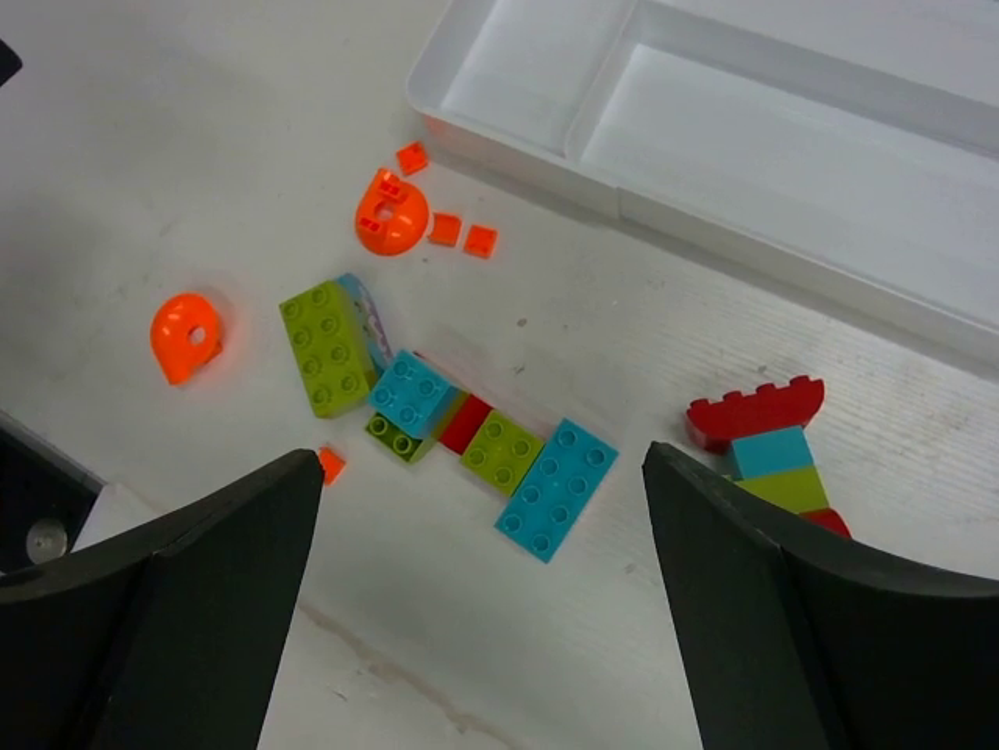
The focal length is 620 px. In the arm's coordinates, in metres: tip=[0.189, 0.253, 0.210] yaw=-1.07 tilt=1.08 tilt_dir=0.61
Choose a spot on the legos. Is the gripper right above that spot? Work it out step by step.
Legos: at (558, 488)
Where the gripper would land: (558, 479)
Offset right in the image ~ 0.000 m
Offset up in the image ~ -0.004 m
Image right, in the arm's axes = (cos(yaw), sin(yaw)) = (cos(-1.07), sin(-1.07)) = (0.480, -0.877)
Image up, in the arm's axes = (-sin(yaw), cos(yaw)) = (0.877, 0.480)
Move = offset right * image right + offset up * image up = 0.000 * (0.480, -0.877) + (-0.004) * (0.877, 0.480) = (-0.004, -0.002) m
Target = tip + move = (0.189, 0.253) + (-0.004, -0.002) = (0.185, 0.251) m
Distance to move = sqrt((-0.004)**2 + (-0.002)**2) = 0.004 m
Lined up (within 0.02 m)? 0.004 < 0.02, so yes
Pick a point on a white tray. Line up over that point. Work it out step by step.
White tray: at (514, 152)
Where the gripper would land: (558, 479)
Offset right in the image ~ -0.017 m
Offset up in the image ~ 0.169 m
Image right, in the arm's axes = (cos(yaw), sin(yaw)) = (cos(-1.07), sin(-1.07)) = (0.480, -0.877)
Image up, in the arm's axes = (-sin(yaw), cos(yaw)) = (0.877, 0.480)
Move = offset right * image right + offset up * image up = -0.017 * (0.480, -0.877) + 0.169 * (0.877, 0.480) = (0.140, 0.096) m
Target = tip + move = (0.189, 0.253) + (0.140, 0.096) = (0.329, 0.349) m
Distance to move = sqrt(0.140**2 + 0.096**2) = 0.170 m
Lined up already (within 0.02 m)? 0.170 >= 0.02, so no
